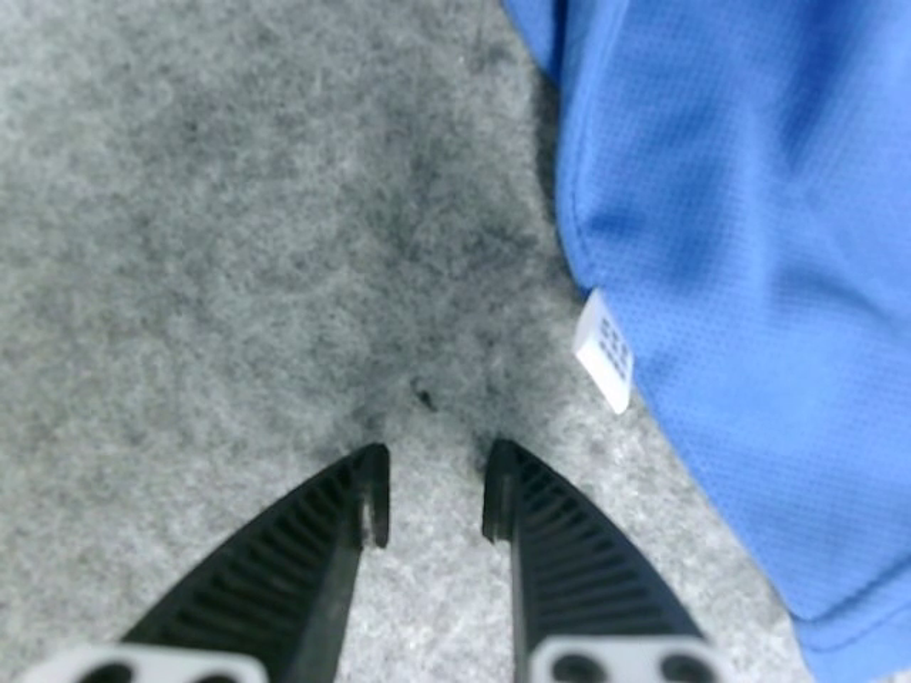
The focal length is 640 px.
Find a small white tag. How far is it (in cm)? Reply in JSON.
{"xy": [605, 349], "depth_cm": 11.3}
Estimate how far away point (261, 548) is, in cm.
9.3
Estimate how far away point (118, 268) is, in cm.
11.7
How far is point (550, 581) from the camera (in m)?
0.084
